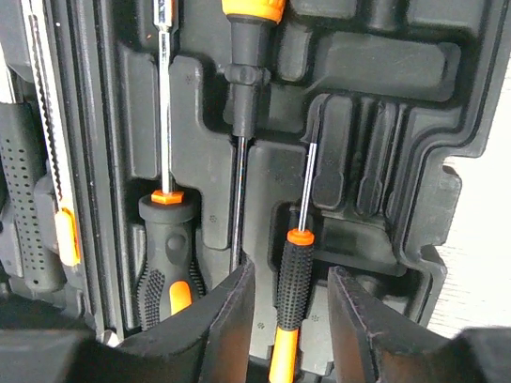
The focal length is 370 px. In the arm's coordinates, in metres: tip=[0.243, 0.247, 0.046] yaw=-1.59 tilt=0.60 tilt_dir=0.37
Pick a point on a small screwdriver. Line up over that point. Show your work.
Small screwdriver: pixel (297, 258)
Spot straight below the gripper: (295, 264)
Error right in the image ≈ 0.001 m
Error up in the image ≈ 0.003 m
Image right, in the arm's axes = (cos(yaw), sin(yaw)) = (cos(-1.59), sin(-1.59)) = (-0.019, -1.000)
Image up, in the arm's axes = (-sin(yaw), cos(yaw)) = (1.000, -0.019)
Move = error right × image right + error up × image up = 0.001 × (-0.019, -1.000) + 0.003 × (1.000, -0.019) = (0.003, -0.001) m
Goal = tip + move = (0.243, 0.247) + (0.003, -0.001) = (0.246, 0.246) m
Length of the move = √(0.003² + (-0.001)²) = 0.003 m
Already lined up (within 0.02 m)? 0.003 < 0.02, so yes
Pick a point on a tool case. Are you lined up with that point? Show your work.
Tool case: pixel (404, 75)
Spot straight below the gripper: (295, 264)
Error right in the image ≈ 0.039 m
Error up in the image ≈ 0.076 m
Image right, in the arm's axes = (cos(yaw), sin(yaw)) = (cos(-1.59), sin(-1.59)) = (-0.019, -1.000)
Image up, in the arm's axes = (-sin(yaw), cos(yaw)) = (1.000, -0.019)
Move = error right × image right + error up × image up = 0.039 × (-0.019, -1.000) + 0.076 × (1.000, -0.019) = (0.075, -0.040) m
Goal = tip + move = (0.243, 0.247) + (0.075, -0.040) = (0.318, 0.207) m
Length of the move = √(0.075² + (-0.040)²) = 0.085 m
Lined up (within 0.02 m)? 0.085 ≥ 0.02, so no
